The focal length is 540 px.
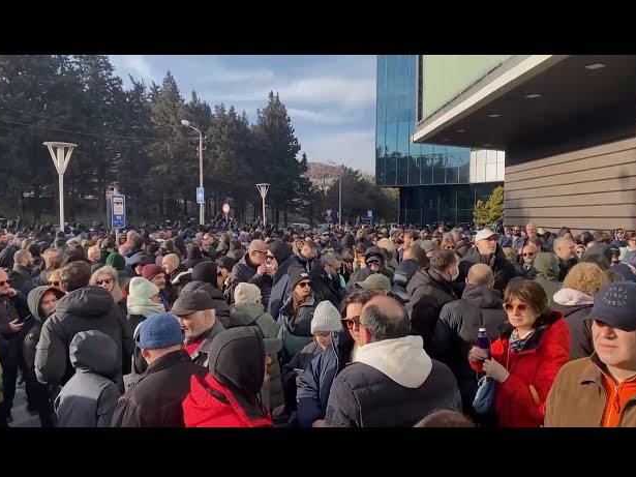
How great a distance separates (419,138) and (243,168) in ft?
101

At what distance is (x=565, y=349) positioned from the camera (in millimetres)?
3228

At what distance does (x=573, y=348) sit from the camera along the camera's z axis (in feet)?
11.8

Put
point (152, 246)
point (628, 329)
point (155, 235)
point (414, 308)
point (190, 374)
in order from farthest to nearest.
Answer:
point (155, 235) → point (152, 246) → point (414, 308) → point (190, 374) → point (628, 329)

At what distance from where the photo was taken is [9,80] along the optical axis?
142 ft

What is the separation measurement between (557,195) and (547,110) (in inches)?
265

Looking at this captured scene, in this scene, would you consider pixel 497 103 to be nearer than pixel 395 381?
No

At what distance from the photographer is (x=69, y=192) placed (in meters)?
47.7

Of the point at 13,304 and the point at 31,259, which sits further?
the point at 31,259

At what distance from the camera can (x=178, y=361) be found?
2.89 m

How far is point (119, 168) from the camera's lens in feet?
165

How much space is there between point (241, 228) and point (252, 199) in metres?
34.6

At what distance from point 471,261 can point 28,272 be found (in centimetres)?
578

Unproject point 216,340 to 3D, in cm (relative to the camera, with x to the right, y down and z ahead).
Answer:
(-48, 48, 253)

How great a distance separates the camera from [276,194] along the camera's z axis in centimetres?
6127

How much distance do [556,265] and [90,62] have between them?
54157 mm

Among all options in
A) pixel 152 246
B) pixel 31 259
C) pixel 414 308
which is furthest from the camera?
pixel 152 246

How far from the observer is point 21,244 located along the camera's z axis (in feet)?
36.3

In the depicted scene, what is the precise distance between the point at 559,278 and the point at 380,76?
46.6 meters

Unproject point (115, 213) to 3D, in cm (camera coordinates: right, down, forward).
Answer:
(-498, -61, 1328)

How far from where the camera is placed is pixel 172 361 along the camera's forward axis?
2.87 meters

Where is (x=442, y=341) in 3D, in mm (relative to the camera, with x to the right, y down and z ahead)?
(921, 768, 3996)

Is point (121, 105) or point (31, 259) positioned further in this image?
point (121, 105)
